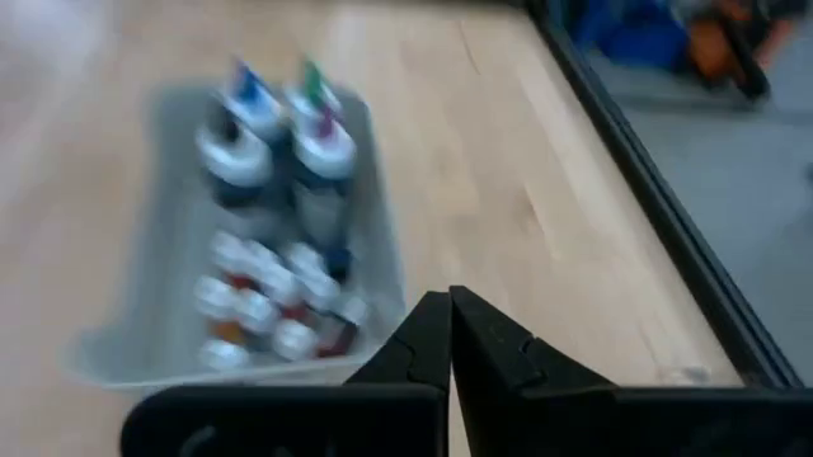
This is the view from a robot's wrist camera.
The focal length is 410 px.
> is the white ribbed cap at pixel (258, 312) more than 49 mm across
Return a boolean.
False
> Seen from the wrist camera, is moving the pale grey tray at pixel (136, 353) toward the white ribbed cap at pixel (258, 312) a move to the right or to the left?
Right.
